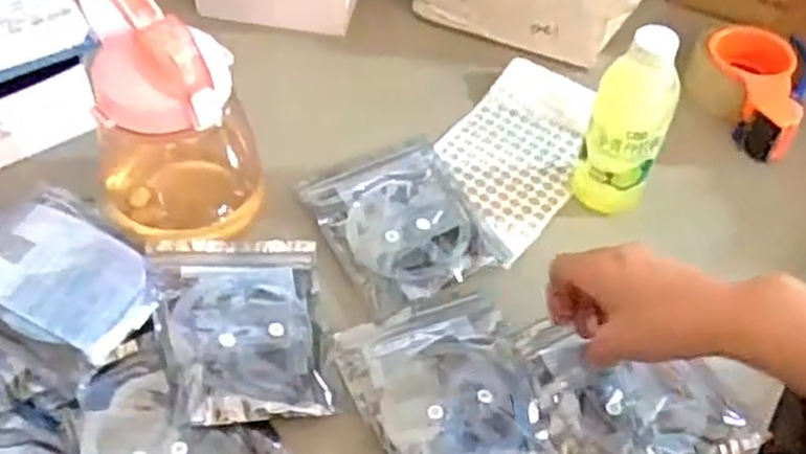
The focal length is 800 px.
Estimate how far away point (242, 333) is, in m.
0.561
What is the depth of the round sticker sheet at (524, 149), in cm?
72.4
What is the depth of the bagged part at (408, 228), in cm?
66.2
